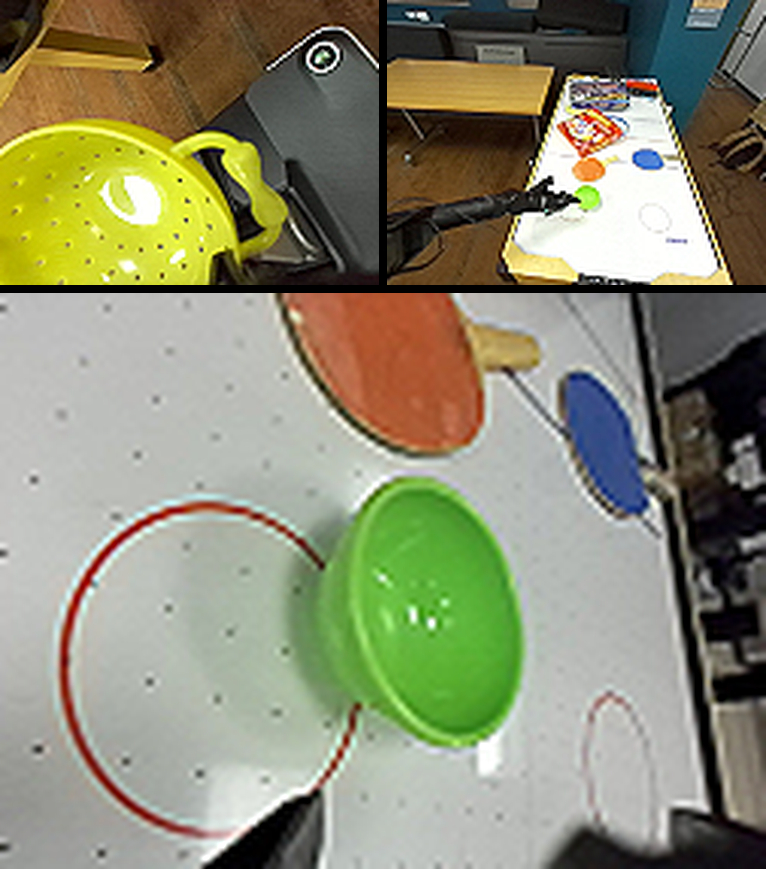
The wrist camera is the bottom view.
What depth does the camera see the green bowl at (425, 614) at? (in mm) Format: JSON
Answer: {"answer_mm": 272}
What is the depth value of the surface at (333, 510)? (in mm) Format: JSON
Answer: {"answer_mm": 267}
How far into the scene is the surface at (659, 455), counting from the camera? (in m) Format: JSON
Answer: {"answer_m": 0.702}
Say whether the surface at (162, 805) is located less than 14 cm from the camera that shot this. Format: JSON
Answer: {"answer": false}
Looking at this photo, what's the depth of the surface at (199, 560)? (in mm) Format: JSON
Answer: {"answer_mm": 211}
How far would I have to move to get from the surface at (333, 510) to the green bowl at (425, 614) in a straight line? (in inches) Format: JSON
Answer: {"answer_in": 2.7}
